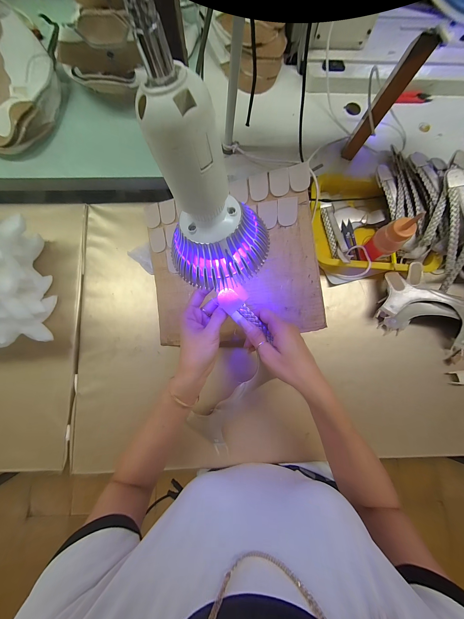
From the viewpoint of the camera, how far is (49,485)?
1002 mm

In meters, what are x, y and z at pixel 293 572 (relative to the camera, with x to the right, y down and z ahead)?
(0.051, 0.217, 0.177)

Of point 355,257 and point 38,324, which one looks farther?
point 355,257

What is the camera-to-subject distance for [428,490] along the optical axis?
1.068 m

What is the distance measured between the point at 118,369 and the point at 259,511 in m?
0.325

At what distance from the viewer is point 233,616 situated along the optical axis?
151 millimetres

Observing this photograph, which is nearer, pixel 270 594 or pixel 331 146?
pixel 270 594

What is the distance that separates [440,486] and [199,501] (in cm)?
149.2

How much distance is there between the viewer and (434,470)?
1059 millimetres

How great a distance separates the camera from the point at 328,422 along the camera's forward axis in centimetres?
27.3

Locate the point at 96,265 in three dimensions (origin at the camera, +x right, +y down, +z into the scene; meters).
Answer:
(-0.278, -0.090, 0.439)

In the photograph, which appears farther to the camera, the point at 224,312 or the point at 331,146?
the point at 331,146

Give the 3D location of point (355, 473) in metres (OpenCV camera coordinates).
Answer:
(0.158, 0.211, 0.275)

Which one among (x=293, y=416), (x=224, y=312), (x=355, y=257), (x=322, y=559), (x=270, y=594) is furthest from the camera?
(x=355, y=257)

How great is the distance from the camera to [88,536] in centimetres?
22.9

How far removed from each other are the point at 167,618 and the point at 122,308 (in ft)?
1.296

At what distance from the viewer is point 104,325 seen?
0.424 metres

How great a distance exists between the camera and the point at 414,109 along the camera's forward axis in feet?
1.577

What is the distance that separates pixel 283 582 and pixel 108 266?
0.502 meters

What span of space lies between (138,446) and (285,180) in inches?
18.73

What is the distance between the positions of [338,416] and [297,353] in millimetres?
96

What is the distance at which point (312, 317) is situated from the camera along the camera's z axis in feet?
1.153

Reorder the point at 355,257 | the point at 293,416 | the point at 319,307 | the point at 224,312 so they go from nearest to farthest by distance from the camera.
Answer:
the point at 224,312, the point at 319,307, the point at 293,416, the point at 355,257
